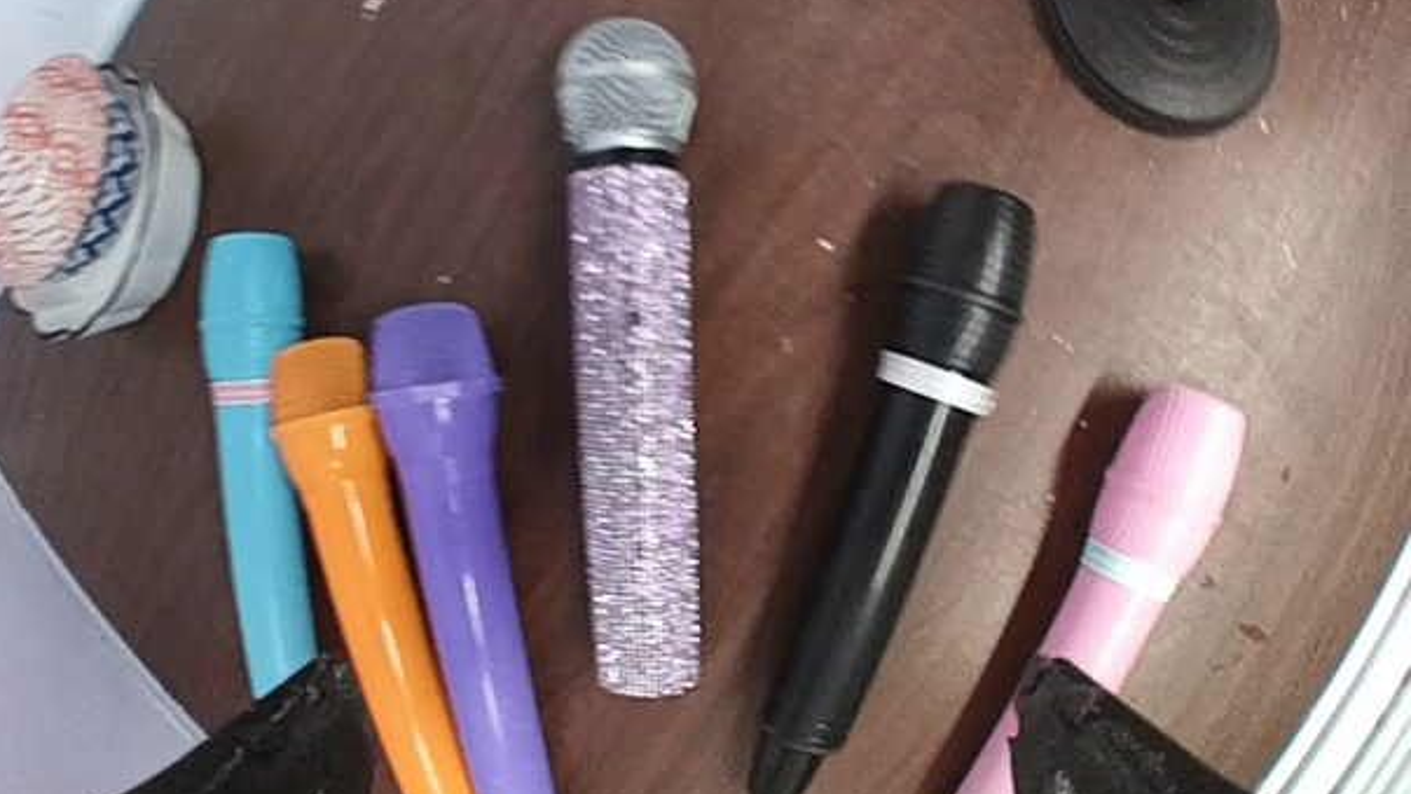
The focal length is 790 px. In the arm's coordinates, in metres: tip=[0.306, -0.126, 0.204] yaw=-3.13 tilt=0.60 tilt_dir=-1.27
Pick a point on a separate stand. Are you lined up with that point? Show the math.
Separate stand: pixel (1154, 1)
Where the gripper would land if it went straight down: (792, 526)
Gap right in the picture ≈ 0.154 m
Gap up in the picture ≈ 0.197 m
Picture right, in the arm's axes = (cos(yaw), sin(yaw)) = (cos(-3.13), sin(-3.13)) = (-1.000, -0.012)
Picture up, in the arm's axes = (-sin(yaw), cos(yaw)) = (0.012, -1.000)
Move = gap right * picture right + gap up * picture up = 0.154 * (-1.000, -0.012) + 0.197 * (0.012, -1.000) = (-0.152, -0.199) m
Target = tip + move = (0.306, -0.126) + (-0.152, -0.199) = (0.154, -0.325) m
Distance to move = sqrt((-0.152)^2 + (-0.199)^2) = 0.250 m
Lined up (within 0.02 m)? 0.250 >= 0.02, so no
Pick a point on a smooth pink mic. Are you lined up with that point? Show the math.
Smooth pink mic: pixel (1168, 481)
Where the gripper would land if it went straight down: (792, 526)
Gap right in the picture ≈ 0.128 m
Gap up in the picture ≈ 0.016 m
Picture right, in the arm's axes = (cos(yaw), sin(yaw)) = (cos(-3.13), sin(-3.13)) = (-1.000, -0.012)
Picture up, in the arm's axes = (-sin(yaw), cos(yaw)) = (0.012, -1.000)
Move = gap right * picture right + gap up * picture up = 0.128 * (-1.000, -0.012) + 0.016 * (0.012, -1.000) = (-0.128, -0.018) m
Target = tip + move = (0.306, -0.126) + (-0.128, -0.018) = (0.178, -0.144) m
Distance to move = sqrt((-0.128)^2 + (-0.018)^2) = 0.129 m
Lined up (within 0.02 m)? 0.129 >= 0.02, so no
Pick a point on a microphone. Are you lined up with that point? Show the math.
Microphone: pixel (628, 101)
Where the gripper would land if it went straight down: (792, 526)
Gap right in the picture ≈ -0.048 m
Gap up in the picture ≈ 0.145 m
Picture right, in the arm's axes = (cos(yaw), sin(yaw)) = (cos(-3.13), sin(-3.13)) = (-1.000, -0.012)
Picture up, in the arm's axes = (-sin(yaw), cos(yaw)) = (0.012, -1.000)
Move = gap right * picture right + gap up * picture up = -0.048 * (-1.000, -0.012) + 0.145 * (0.012, -1.000) = (0.050, -0.144) m
Target = tip + move = (0.306, -0.126) + (0.050, -0.144) = (0.356, -0.270) m
Distance to move = sqrt(0.050^2 + (-0.144)^2) = 0.152 m
Lined up (within 0.02 m)? 0.152 >= 0.02, so no
